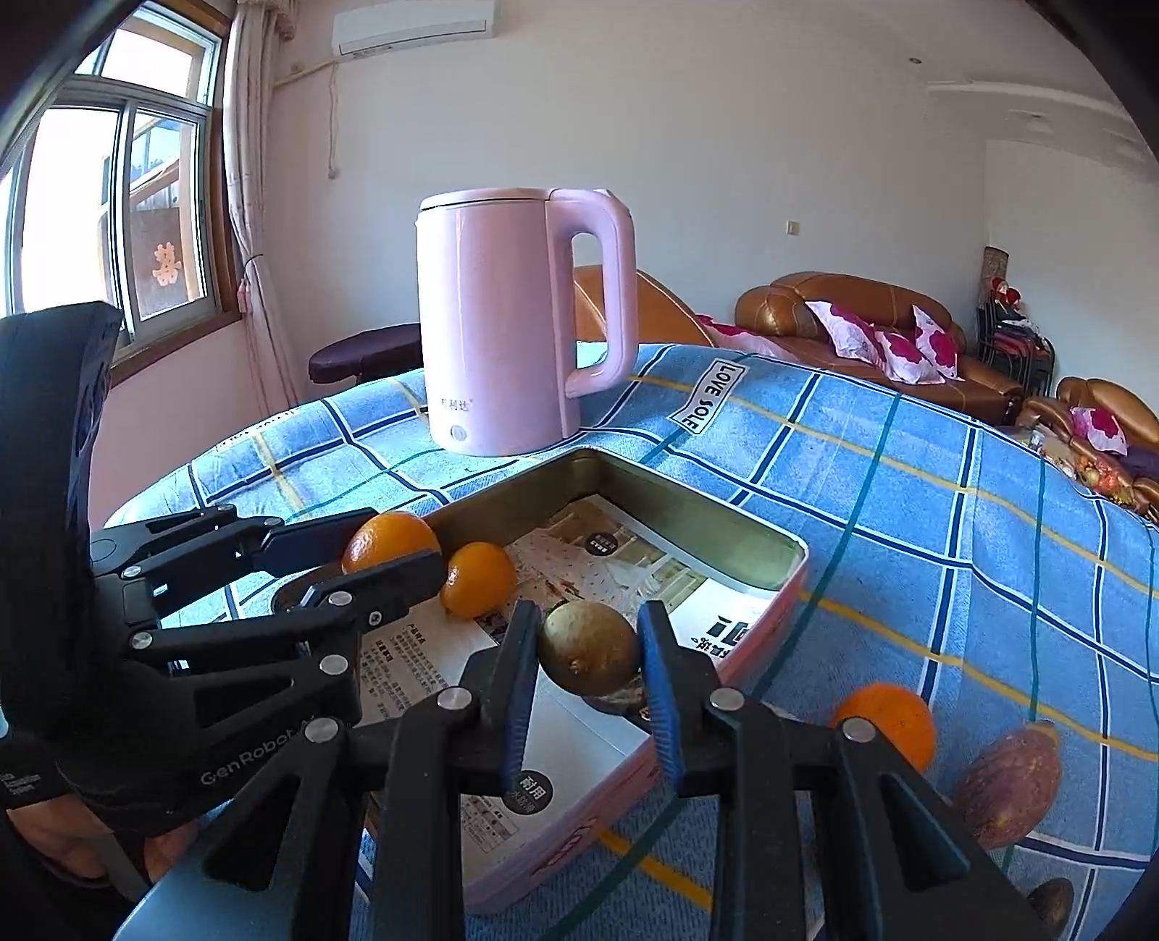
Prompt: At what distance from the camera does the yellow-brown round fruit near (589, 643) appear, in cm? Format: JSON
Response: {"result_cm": 10}

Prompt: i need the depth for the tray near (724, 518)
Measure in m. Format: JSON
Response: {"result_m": 0.21}

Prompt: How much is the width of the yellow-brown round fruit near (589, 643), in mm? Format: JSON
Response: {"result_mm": 25}

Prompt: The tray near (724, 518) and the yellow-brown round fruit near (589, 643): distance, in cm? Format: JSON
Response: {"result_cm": 13}

